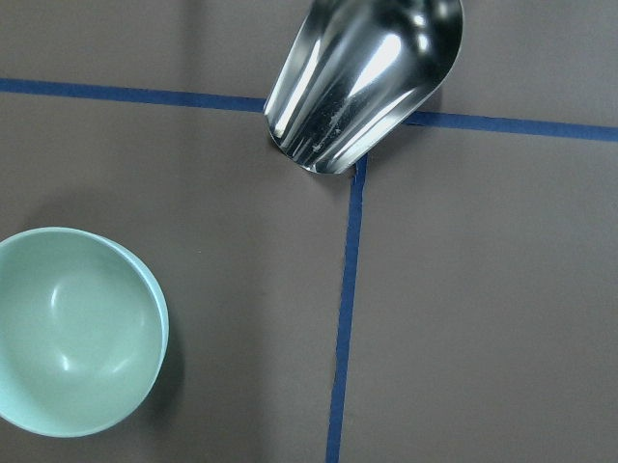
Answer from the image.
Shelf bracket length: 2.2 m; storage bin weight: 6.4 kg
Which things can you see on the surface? There is a pale green bowl, a shiny metal scoop and some blue lines of tape.
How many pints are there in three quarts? There are six pints in three quarts.
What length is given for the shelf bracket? The shelf bracket's length is given as 2.2 m.
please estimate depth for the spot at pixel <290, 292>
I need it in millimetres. 339
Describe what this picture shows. A pale green bowl and a shiny metal scoop rest on a grey-brown surface marked with blue lines.
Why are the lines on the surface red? They aren't red; they're blue.
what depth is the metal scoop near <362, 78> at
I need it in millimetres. 306
